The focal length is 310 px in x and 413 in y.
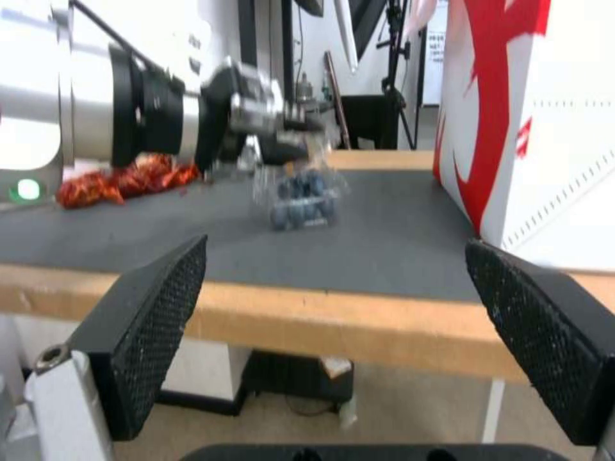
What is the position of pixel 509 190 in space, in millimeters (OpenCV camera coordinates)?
(155, -26, 239)

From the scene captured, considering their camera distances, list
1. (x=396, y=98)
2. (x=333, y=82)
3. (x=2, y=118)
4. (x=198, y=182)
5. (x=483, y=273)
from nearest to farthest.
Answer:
(x=483, y=273), (x=2, y=118), (x=198, y=182), (x=396, y=98), (x=333, y=82)

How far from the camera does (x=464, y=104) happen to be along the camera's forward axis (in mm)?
323

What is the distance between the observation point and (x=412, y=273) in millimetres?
250

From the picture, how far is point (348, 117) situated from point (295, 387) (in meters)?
1.94

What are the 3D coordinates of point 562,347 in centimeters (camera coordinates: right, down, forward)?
(6.3, 2.1, 7.6)

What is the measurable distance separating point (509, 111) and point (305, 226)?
0.664 ft

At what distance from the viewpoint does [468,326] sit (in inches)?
7.61

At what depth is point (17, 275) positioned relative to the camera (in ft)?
0.87

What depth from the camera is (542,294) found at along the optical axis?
0.08 meters

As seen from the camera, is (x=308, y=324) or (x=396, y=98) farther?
(x=396, y=98)

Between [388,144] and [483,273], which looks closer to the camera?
[483,273]

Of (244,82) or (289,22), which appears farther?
(289,22)

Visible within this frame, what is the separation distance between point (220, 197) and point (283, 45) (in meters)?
1.08

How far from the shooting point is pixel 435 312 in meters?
0.21

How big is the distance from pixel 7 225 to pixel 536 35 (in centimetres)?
54.6

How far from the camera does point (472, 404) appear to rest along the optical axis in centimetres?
118.4

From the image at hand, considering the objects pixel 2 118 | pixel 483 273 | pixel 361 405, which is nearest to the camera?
pixel 483 273

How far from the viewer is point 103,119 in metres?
0.20

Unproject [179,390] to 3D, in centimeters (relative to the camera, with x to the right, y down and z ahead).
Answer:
(-50.9, 46.1, 121.6)

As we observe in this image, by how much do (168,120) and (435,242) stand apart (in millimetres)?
248

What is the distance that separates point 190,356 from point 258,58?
0.86 meters

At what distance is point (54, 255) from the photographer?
0.964ft
